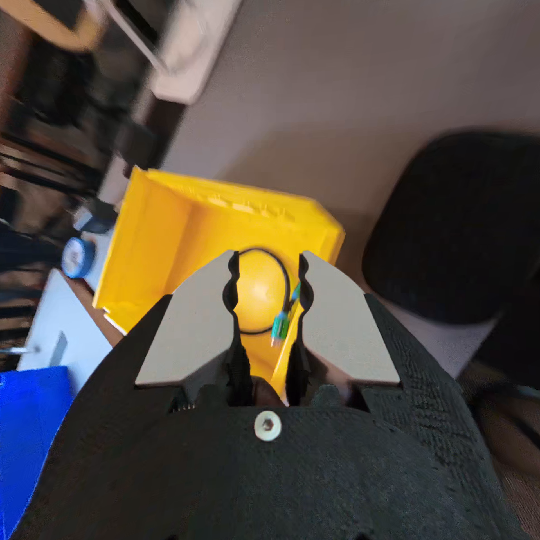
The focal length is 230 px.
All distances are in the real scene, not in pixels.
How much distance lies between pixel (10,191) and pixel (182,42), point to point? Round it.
57 inches.

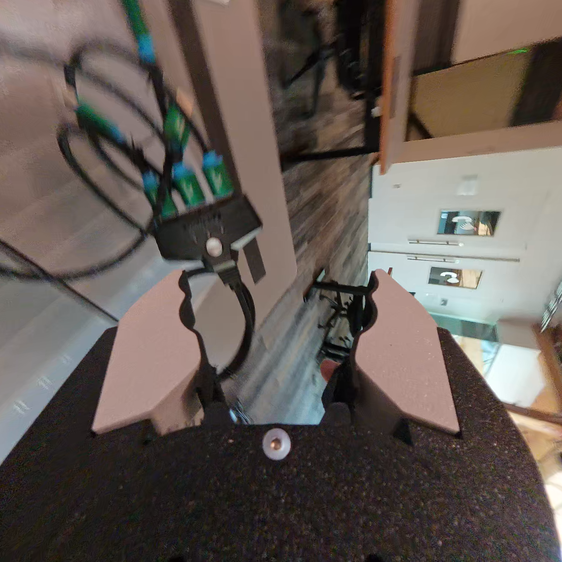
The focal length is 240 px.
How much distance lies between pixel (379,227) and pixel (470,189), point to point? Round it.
57 inches.

